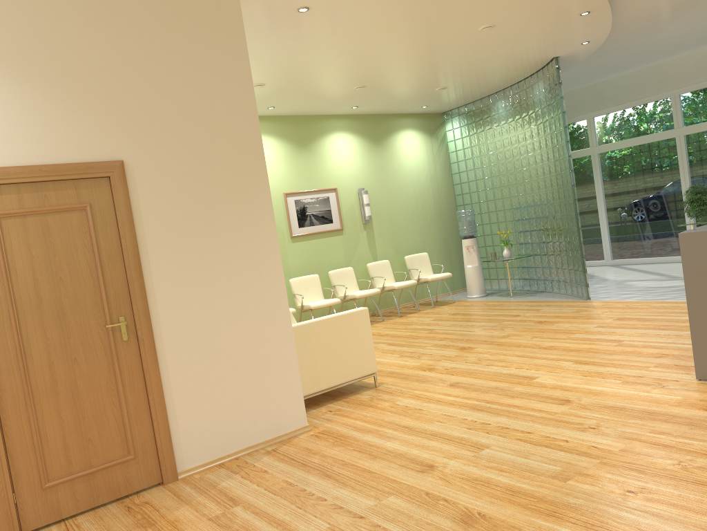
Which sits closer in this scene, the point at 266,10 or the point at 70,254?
the point at 70,254

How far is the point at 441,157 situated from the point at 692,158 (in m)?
4.29

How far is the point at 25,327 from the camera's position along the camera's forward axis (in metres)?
3.58

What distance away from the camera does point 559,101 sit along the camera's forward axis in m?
8.38

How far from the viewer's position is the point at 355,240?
33.1ft

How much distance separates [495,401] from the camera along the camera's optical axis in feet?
15.4

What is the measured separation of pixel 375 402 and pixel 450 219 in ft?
22.2

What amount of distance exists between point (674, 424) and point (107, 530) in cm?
337

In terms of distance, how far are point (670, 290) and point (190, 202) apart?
22.5 ft

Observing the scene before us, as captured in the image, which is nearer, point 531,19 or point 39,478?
point 39,478

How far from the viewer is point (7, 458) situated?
3.51 m

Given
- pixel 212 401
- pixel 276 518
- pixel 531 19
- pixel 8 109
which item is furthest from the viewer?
pixel 531 19

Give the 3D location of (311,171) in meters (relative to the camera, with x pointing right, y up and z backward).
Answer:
(-0.66, 1.48, -9.65)

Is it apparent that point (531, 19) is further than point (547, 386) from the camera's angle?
Yes

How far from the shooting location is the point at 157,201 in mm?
4056

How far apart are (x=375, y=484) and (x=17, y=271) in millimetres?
2416

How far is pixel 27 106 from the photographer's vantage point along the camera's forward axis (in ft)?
11.9

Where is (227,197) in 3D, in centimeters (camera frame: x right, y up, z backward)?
(-90, 48, -436)

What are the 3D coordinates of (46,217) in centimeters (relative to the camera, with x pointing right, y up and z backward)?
(-184, 29, -367)

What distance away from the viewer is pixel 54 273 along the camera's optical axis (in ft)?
12.1

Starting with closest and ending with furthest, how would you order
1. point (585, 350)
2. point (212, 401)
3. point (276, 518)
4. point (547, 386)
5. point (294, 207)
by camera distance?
point (276, 518)
point (212, 401)
point (547, 386)
point (585, 350)
point (294, 207)

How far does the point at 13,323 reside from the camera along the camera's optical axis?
3.54m

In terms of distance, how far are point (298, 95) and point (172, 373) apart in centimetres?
513
